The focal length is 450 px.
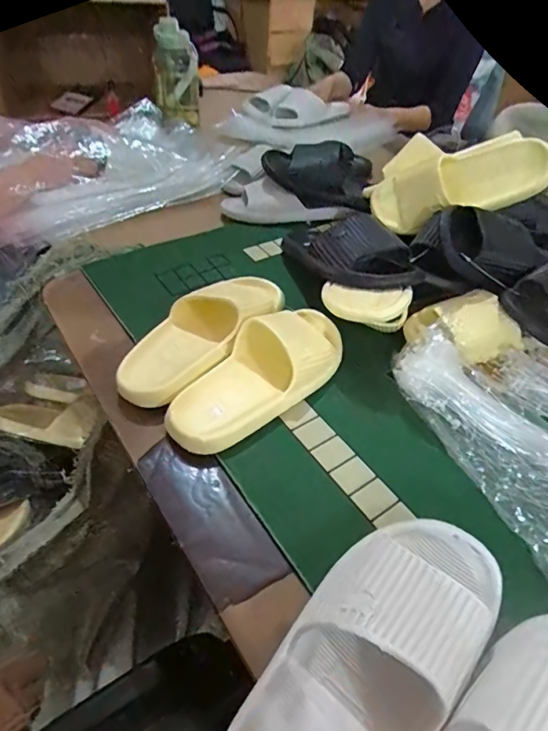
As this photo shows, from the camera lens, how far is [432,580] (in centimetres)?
33.4

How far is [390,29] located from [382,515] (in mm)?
1619

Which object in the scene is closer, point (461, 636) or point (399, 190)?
point (461, 636)

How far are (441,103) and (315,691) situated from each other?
5.869 feet

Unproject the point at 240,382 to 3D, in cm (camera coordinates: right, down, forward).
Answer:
(-3.7, 1.8, 50.5)

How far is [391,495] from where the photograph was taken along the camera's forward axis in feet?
1.45

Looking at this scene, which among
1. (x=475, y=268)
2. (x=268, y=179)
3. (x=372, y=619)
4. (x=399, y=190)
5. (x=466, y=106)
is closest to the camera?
(x=372, y=619)

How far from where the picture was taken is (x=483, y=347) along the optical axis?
0.57 m

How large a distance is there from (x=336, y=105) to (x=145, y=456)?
122.7 cm

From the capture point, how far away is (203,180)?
93.9cm

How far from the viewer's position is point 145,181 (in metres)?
0.85

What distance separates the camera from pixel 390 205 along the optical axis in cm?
75.3

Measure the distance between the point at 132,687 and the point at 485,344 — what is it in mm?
591

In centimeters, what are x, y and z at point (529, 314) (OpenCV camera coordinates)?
(32.7, -6.5, 58.4)

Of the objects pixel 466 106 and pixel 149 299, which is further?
pixel 466 106

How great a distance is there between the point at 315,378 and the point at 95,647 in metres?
0.53

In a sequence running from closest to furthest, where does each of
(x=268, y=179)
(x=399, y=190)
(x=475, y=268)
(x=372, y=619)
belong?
(x=372, y=619) < (x=475, y=268) < (x=399, y=190) < (x=268, y=179)

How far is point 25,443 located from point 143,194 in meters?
0.50

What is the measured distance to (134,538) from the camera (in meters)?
0.68

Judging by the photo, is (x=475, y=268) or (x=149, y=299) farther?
(x=149, y=299)

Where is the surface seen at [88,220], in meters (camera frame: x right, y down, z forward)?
(-0.319, -0.249, 0.782)

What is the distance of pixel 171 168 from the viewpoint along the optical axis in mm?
897

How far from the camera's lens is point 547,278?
0.58m
